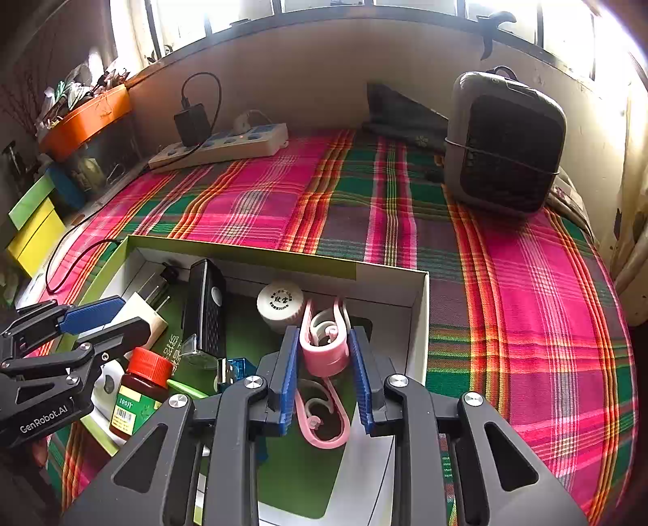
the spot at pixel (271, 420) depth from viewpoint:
6.4 centimetres
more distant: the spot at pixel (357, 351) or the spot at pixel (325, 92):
The spot at pixel (325, 92)
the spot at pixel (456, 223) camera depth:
19.4 centimetres
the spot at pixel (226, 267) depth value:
16.0 centimetres
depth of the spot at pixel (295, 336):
10.8 centimetres
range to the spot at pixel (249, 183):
26.5 centimetres
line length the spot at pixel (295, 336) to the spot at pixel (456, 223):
17.2 centimetres
